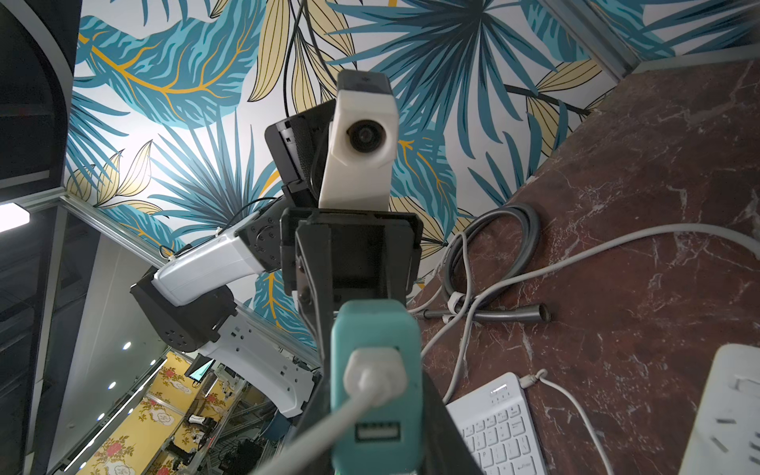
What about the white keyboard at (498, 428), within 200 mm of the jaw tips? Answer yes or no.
No
